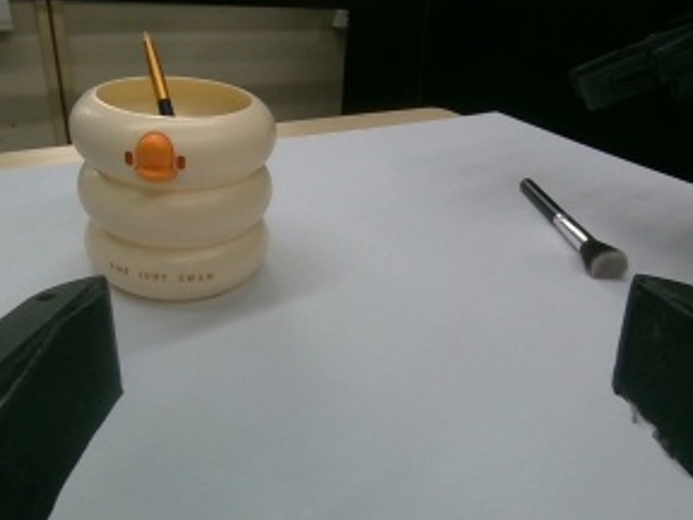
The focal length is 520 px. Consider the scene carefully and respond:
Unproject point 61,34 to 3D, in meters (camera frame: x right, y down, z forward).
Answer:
(-0.727, -0.574, 1.277)

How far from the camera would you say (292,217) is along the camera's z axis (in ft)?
1.24

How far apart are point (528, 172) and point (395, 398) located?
0.36 m

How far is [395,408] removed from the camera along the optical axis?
0.23 metres

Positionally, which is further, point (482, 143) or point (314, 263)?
point (482, 143)

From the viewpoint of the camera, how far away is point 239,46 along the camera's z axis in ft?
5.36

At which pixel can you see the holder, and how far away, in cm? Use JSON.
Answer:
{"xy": [174, 198], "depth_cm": 24.2}

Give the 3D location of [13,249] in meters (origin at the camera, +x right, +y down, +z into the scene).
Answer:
(-0.199, -0.007, 0.297)

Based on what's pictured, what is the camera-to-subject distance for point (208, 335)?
10.12 inches

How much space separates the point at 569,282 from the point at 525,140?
0.31 meters

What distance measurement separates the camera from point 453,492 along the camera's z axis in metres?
0.20

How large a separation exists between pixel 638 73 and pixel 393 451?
0.963 ft

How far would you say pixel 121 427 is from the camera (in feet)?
0.67

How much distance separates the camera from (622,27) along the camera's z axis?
107.5cm

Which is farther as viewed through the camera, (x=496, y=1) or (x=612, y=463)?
(x=496, y=1)

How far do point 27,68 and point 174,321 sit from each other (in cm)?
132.1

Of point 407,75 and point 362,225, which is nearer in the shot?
point 362,225

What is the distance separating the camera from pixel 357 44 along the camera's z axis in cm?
144.8
